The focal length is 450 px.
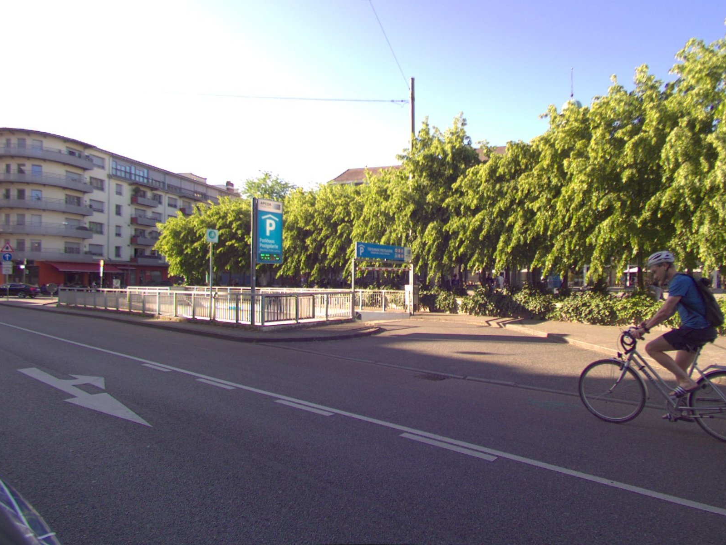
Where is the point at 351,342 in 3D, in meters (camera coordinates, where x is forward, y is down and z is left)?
(11.86, 1.78, 0.28)

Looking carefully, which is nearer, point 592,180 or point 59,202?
point 592,180

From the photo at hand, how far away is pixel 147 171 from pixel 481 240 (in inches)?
2505

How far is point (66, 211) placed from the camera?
177 feet

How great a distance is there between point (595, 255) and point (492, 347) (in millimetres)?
5772

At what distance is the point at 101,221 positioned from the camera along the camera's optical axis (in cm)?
5996

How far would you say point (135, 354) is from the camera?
961 centimetres

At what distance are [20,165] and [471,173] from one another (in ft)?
183

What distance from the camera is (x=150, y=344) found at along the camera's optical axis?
11323mm

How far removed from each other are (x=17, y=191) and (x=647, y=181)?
62.2 m

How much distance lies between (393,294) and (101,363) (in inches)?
685

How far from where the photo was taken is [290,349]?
1109cm

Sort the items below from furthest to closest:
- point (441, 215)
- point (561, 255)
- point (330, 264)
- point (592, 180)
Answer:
point (330, 264), point (441, 215), point (561, 255), point (592, 180)

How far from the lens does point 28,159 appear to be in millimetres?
51482

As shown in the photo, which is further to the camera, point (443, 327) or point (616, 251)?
point (443, 327)

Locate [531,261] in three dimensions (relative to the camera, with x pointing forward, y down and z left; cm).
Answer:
(1610, -37, -602)

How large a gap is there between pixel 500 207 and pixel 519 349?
295 inches

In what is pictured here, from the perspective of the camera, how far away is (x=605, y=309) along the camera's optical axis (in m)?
13.9

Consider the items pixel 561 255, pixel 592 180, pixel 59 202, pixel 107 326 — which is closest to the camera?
pixel 592 180

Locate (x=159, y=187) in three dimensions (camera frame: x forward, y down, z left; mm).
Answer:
(70224, -12736, 31357)

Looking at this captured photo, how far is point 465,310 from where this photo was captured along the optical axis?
1903 cm

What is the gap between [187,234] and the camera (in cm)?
3481

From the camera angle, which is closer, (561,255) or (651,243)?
(651,243)
